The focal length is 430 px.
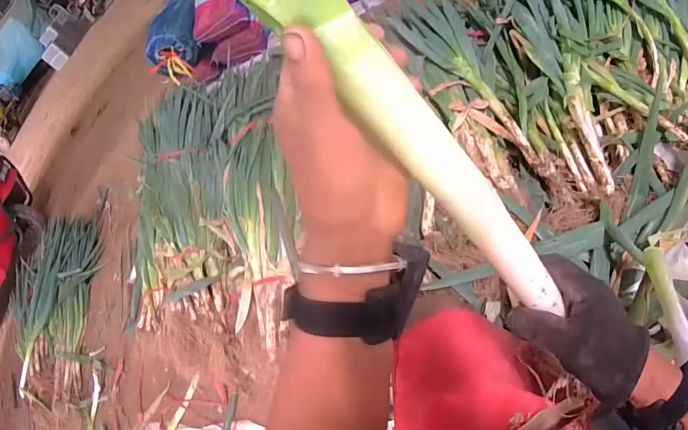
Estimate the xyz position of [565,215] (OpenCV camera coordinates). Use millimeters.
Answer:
(460, -1, 817)

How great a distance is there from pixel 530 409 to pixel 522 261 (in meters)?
0.23

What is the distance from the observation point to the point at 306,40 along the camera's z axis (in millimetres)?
192

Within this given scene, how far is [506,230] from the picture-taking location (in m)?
0.26

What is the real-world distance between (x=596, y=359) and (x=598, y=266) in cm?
50.5

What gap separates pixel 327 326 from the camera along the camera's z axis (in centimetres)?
24.6

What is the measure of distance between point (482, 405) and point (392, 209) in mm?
274

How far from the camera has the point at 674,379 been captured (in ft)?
0.77

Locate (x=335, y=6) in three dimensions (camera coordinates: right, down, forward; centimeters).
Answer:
(-0.6, -9.9, 18.9)

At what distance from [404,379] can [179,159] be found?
1152 mm

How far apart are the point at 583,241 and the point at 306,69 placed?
70.0cm

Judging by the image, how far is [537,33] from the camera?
937 mm

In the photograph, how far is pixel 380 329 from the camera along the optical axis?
10.08 inches

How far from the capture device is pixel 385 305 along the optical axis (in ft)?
0.83

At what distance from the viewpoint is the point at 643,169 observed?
0.77 meters

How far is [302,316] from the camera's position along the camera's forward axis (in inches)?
9.73

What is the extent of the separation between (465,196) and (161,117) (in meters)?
1.47

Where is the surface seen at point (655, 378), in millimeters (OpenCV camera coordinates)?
(227, 123, 241)
